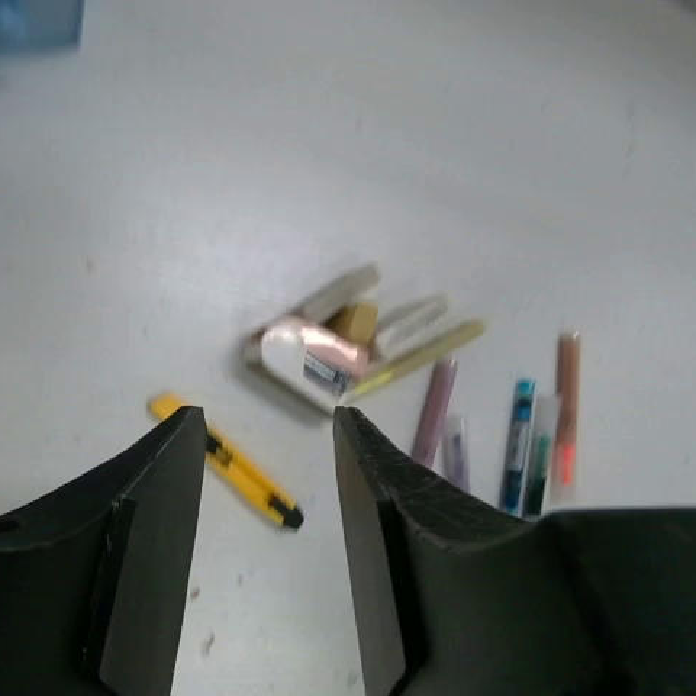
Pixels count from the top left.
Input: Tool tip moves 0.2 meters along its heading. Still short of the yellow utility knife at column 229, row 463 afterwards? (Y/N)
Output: N.
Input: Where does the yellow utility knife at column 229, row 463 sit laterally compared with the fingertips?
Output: 0.025 meters to the left.
